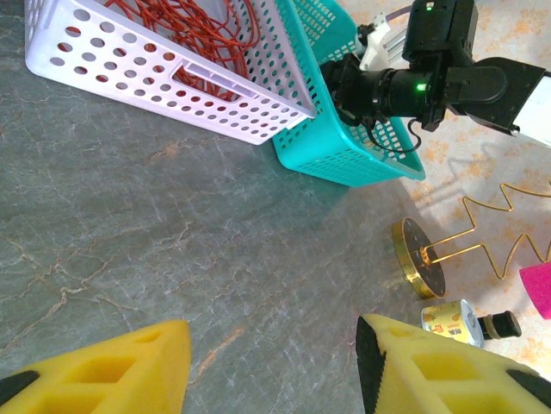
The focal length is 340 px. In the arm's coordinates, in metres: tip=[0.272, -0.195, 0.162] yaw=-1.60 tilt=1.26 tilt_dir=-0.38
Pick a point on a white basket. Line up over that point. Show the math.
White basket: pixel (108, 62)
Going straight down, the gripper lands at: (69, 396)
Gap right in the picture ≈ -0.061 m (measured parallel to the ground, though from here the point appears right of the landing spot)
Gap up in the picture ≈ 0.201 m
Picture right, in the arm's axes = (cos(yaw), sin(yaw)) = (cos(-1.60), sin(-1.60)) = (-0.029, -1.000)
Picture up, in the arm's axes = (-sin(yaw), cos(yaw)) = (1.000, -0.029)
Move = gap right × picture right + gap up × picture up = -0.061 × (-0.029, -1.000) + 0.201 × (1.000, -0.029) = (0.203, 0.055) m
New position = tip + move = (0.272, -0.195) + (0.203, 0.055) = (0.475, -0.140) m
Length of the move = √(0.203² + 0.055²) = 0.210 m
Lined up before the move (within 0.02 m)? 0.210 ≥ 0.02, so no
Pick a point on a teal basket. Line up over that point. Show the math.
Teal basket: pixel (324, 148)
Going straight down, the gripper lands at: (69, 396)
Gap right in the picture ≈ 0.156 m
Gap up in the picture ≈ 0.252 m
Picture right, in the arm's axes = (cos(yaw), sin(yaw)) = (cos(-1.60), sin(-1.60)) = (-0.029, -1.000)
Picture up, in the arm's axes = (-sin(yaw), cos(yaw)) = (1.000, -0.029)
Move = gap right × picture right + gap up × picture up = 0.156 × (-0.029, -1.000) + 0.252 × (1.000, -0.029) = (0.247, -0.163) m
New position = tip + move = (0.272, -0.195) + (0.247, -0.163) = (0.519, -0.358) m
Length of the move = √(0.247² + (-0.163)²) = 0.296 m
Lined up before the move (within 0.02 m)? 0.296 ≥ 0.02, so no
